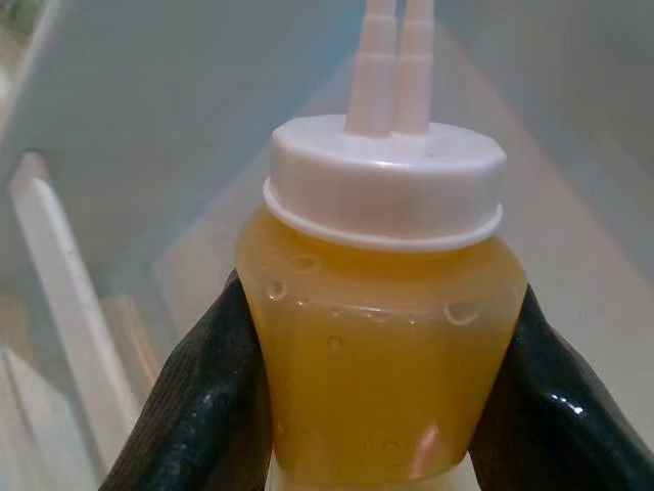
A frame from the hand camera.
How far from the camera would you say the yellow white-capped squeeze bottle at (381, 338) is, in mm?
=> Roughly 56 mm from the viewpoint.
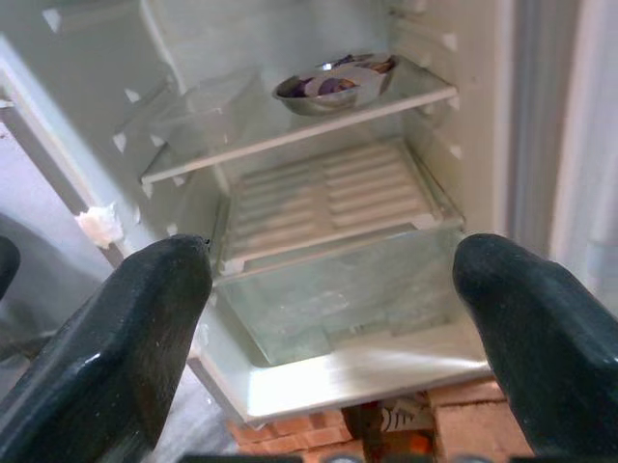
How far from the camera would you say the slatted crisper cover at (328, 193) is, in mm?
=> Roughly 618 mm from the viewpoint.
